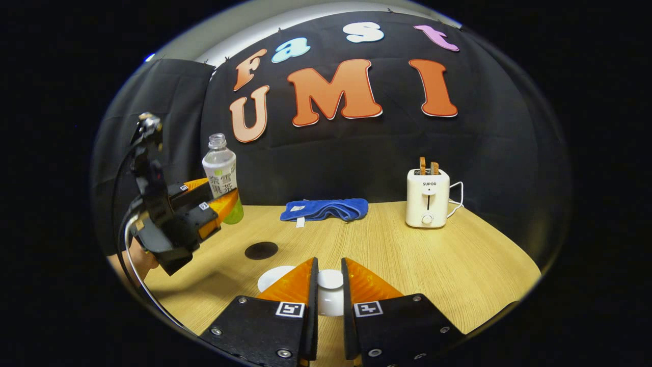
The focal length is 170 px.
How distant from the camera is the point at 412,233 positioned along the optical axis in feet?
1.304

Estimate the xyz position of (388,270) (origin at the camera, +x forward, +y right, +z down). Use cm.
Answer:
(26.9, 12.1, 18.6)

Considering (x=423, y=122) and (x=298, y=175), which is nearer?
(x=423, y=122)

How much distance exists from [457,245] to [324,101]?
73.9 cm

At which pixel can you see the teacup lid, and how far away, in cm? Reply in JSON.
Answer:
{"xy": [330, 279], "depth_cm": 11.4}

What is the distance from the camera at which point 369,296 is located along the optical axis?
8.0 centimetres

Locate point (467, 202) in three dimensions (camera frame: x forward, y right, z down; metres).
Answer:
(0.495, 0.588, 0.066)

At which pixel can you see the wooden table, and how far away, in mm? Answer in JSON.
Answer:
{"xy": [407, 255], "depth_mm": 306}

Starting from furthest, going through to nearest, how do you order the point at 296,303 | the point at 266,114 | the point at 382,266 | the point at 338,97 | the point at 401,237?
the point at 266,114, the point at 338,97, the point at 401,237, the point at 382,266, the point at 296,303

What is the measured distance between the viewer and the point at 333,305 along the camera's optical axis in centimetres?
8.6

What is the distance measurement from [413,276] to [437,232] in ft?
0.664

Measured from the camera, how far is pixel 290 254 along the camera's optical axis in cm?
38.0

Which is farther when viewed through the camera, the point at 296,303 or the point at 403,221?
the point at 403,221

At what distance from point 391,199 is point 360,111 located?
1.416 ft

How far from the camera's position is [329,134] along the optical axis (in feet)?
2.113

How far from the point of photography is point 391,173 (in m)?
0.618

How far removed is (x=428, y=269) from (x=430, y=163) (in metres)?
0.470

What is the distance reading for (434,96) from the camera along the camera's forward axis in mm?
424

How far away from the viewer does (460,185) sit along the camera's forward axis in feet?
1.647
